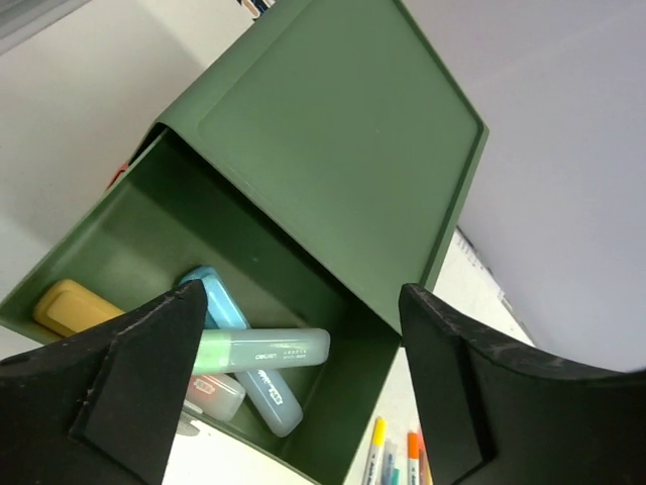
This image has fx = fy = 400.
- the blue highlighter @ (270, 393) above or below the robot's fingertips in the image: below
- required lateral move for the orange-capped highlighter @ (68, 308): left
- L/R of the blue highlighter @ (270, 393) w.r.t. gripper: left
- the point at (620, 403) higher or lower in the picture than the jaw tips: lower
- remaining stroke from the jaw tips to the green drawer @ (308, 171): 8.2 cm
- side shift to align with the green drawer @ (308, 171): 0.1 cm right
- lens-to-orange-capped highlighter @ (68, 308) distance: 18.3 cm
